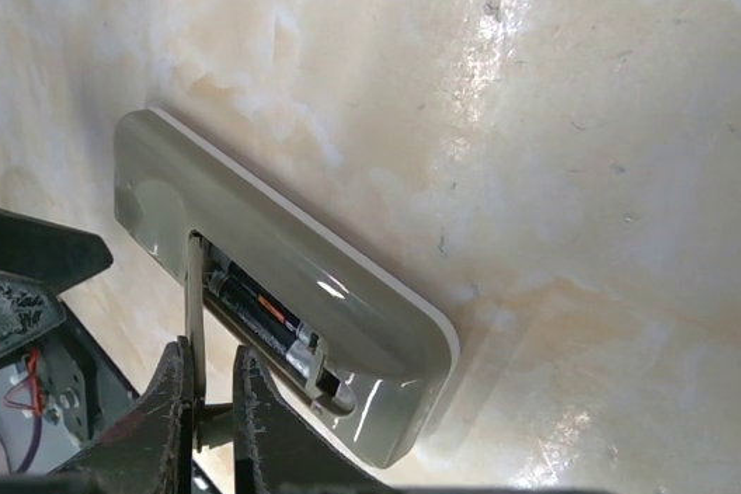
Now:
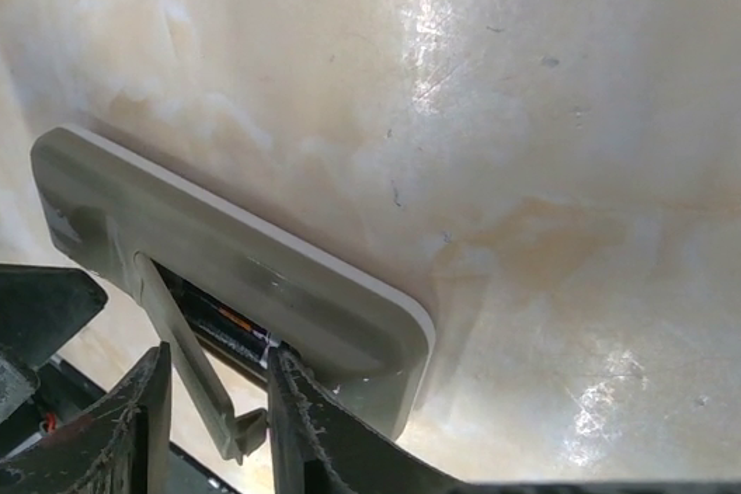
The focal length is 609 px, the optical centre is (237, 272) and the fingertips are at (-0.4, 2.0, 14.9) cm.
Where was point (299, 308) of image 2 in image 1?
[340, 308]
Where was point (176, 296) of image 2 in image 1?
[210, 275]
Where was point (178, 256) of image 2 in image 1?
[233, 241]
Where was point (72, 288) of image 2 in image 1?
[91, 247]
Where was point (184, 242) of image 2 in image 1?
[242, 230]
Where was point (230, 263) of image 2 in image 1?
[283, 257]
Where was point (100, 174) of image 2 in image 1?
[174, 154]
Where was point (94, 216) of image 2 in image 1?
[160, 191]
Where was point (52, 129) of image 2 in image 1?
[140, 109]
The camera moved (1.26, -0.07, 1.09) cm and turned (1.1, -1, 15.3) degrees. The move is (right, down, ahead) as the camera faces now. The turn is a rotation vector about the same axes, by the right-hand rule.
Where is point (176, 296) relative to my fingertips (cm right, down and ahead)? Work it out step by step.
Match in image 1: (210, 275)
Lens distortion: small
With the camera's turn undone = (210, 275) rotated by (-1.1, 1, -15.3) degrees = (224, 292)
Disparity in x = 224 - 176 = 48 px
Pixels from centre = 224 - 237 = -13 px
Depth = (focal length * move right - pixels from centre * move ahead) / disparity = (609 * 1.26 - (-13) * 1.09) / 48 = (767.34 - (-14.17)) / 48 = 781.51 / 48 = 16.3 cm
Right of the camera = (x - centre x) * depth / focal length = (176 - 237) * 16.3 / 609 = -1.6 cm
Down from the camera = (y - centre y) * depth / focal length = (296 - 272) * 16.3 / 609 = 0.6 cm
From the fingertips = (right, down, depth) - fingertips = (-1.6, 0.6, 16.3) - (-0.4, 2.0, 14.9) = (-1.2, -1.4, 1.4) cm
Between the fingers? no
